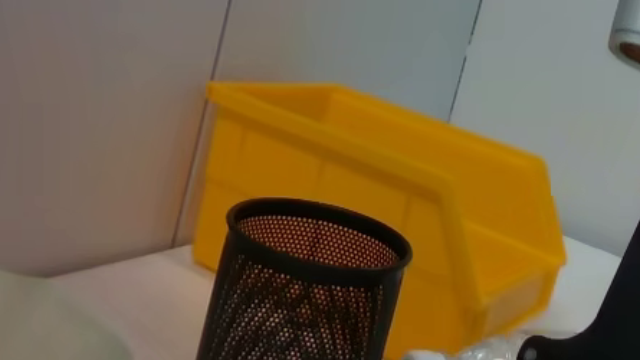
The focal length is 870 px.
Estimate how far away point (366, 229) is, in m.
0.416
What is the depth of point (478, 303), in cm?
47.1
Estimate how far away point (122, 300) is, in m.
0.501
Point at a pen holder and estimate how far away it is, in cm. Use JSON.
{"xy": [294, 326], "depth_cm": 35.0}
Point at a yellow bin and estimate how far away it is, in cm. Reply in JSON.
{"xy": [430, 198], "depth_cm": 48.1}
